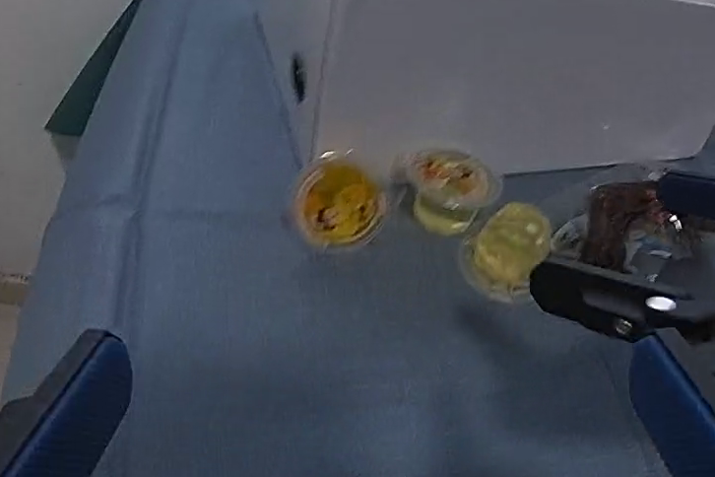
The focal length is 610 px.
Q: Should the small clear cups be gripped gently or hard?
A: Gently
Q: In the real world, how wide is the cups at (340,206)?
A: I'd put it at 1.6 in.
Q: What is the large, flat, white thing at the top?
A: It looks like a white board or panel lying on the cloth.
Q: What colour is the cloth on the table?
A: Greyish blue
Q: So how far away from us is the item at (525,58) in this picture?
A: About 11.3 in from the camera.
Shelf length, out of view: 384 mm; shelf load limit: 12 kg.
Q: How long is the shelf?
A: 384 mm
